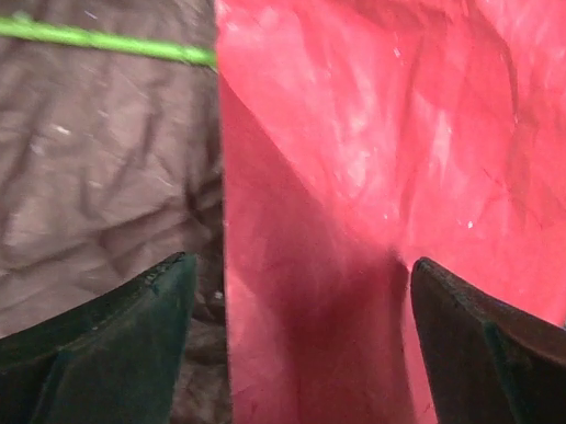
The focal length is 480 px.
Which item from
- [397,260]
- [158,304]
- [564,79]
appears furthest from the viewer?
[564,79]

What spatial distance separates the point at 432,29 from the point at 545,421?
0.134m

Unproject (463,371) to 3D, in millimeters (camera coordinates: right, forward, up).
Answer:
(39, 100, -34)

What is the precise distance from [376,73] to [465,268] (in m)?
0.074

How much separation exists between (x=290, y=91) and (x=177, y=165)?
0.045m

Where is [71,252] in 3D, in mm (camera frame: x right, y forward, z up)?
(-68, 157, -13)

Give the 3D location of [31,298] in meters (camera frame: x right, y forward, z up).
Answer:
(-0.081, 0.157, -0.028)

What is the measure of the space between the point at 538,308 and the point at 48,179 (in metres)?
0.178

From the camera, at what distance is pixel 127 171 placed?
155 mm

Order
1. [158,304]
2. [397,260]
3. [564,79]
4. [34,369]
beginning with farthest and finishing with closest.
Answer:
[564,79]
[397,260]
[158,304]
[34,369]

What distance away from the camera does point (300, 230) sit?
0.443 ft

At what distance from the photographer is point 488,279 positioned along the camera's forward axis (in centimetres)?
16.8

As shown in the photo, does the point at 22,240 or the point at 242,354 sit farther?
the point at 22,240

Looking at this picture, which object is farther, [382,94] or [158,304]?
[382,94]

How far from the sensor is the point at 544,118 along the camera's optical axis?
0.176 m

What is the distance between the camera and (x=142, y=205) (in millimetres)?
159

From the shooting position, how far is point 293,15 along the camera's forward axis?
14.3 centimetres

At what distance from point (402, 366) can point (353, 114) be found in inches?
3.26

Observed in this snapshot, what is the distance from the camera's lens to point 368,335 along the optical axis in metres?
0.145

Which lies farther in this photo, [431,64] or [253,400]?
[431,64]

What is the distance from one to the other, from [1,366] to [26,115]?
103 mm

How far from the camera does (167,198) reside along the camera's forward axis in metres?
0.160

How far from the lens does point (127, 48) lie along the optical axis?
14.4 centimetres
